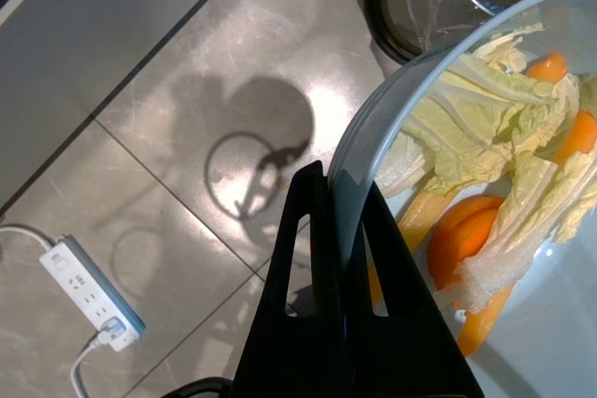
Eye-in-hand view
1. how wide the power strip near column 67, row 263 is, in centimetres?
6.3 centimetres
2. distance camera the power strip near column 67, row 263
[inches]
29.6 inches
